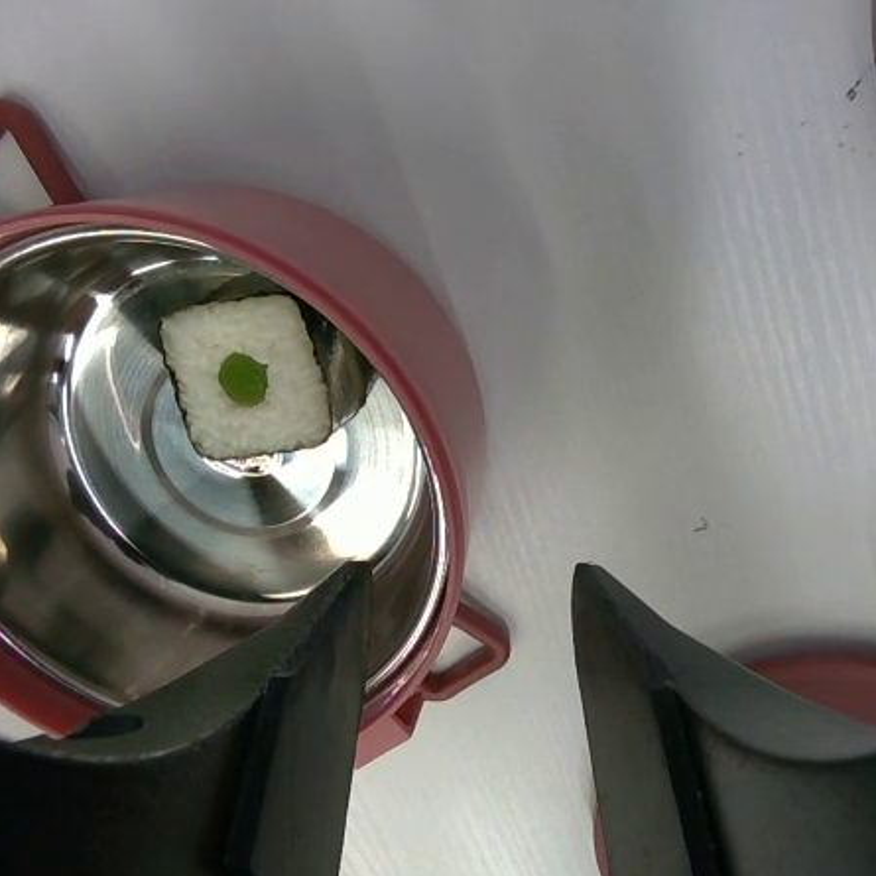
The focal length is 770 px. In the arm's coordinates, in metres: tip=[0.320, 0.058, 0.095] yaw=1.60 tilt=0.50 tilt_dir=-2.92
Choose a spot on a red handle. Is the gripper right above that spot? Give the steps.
Red handle: pixel (0, 117)
Spot straight below the gripper: (503, 440)
Gap right in the picture: about -0.130 m
Gap up in the picture: about 0.090 m
Picture right, in the arm's axes = (cos(yaw), sin(yaw)) = (cos(1.60), sin(1.60)) = (-0.029, 1.000)
Picture up, in the arm's axes = (-sin(yaw), cos(yaw)) = (-1.000, -0.029)
Move = gap right * picture right + gap up * picture up = -0.130 * (-0.029, 1.000) + 0.090 * (-1.000, -0.029) = (-0.086, -0.133) m
Goal = tip + move = (0.320, 0.058) + (-0.086, -0.133) = (0.234, -0.075) m
Distance to move = sqrt((-0.086)^2 + (-0.133)^2) = 0.158 m
Lined up (within 0.02 m)? 0.158 >= 0.02, so no
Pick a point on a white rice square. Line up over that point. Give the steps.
White rice square: pixel (262, 329)
Spot straight below the gripper: (503, 440)
Gap right in the picture: about -0.058 m
Gap up in the picture: about 0.038 m
Picture right, in the arm's axes = (cos(yaw), sin(yaw)) = (cos(1.60), sin(1.60)) = (-0.029, 1.000)
Picture up, in the arm's axes = (-sin(yaw), cos(yaw)) = (-1.000, -0.029)
Move = gap right * picture right + gap up * picture up = -0.058 * (-0.029, 1.000) + 0.038 * (-1.000, -0.029) = (-0.036, -0.059) m
Goal = tip + move = (0.320, 0.058) + (-0.036, -0.059) = (0.284, -0.001) m
Distance to move = sqrt((-0.036)^2 + (-0.059)^2) = 0.069 m
Lined up before moving (within 0.02 m)? 0.069 >= 0.02, so no
